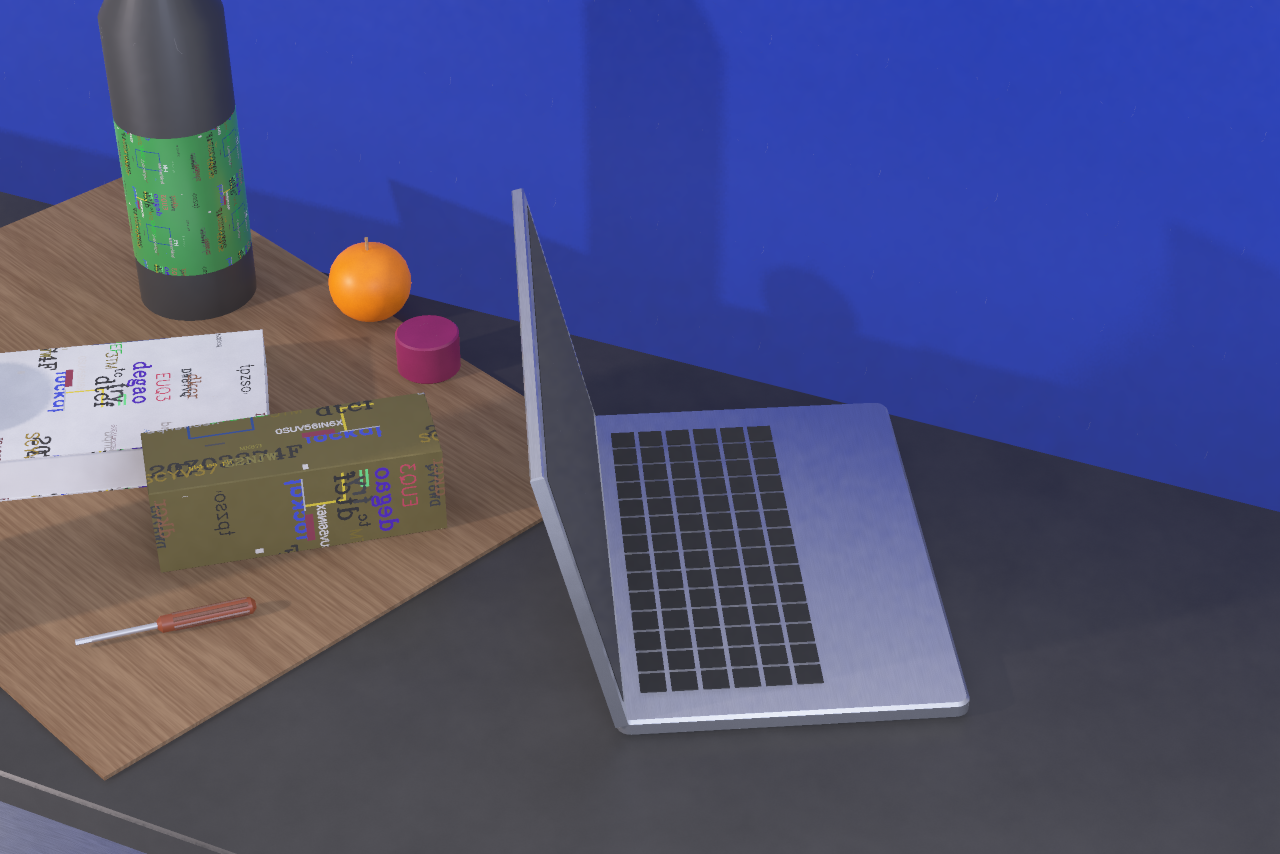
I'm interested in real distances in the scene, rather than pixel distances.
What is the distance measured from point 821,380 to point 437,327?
46.8 cm

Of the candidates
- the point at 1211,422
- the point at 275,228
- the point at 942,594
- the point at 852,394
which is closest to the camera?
the point at 942,594

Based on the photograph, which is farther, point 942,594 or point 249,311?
point 249,311

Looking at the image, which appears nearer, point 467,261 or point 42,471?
point 42,471

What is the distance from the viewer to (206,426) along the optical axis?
4.865ft

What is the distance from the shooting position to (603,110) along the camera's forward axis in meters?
1.929

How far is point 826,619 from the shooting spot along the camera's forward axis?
55.59 inches

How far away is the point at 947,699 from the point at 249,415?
0.519 meters

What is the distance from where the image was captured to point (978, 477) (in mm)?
1549

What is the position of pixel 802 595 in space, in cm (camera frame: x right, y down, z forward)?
(10.3, 10.6, 142.9)

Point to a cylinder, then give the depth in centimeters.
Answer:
(428, 349), 161.6 centimeters

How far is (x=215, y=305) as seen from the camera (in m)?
1.699

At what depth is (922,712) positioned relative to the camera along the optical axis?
4.434 feet

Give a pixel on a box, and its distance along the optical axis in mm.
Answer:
(294,481), 1447 mm

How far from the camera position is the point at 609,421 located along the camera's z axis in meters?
1.582

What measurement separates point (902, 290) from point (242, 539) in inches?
26.61

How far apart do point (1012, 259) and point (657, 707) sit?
0.649 meters

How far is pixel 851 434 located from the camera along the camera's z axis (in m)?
1.569

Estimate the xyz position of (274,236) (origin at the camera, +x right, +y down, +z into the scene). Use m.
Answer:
(-0.350, -0.183, 2.169)
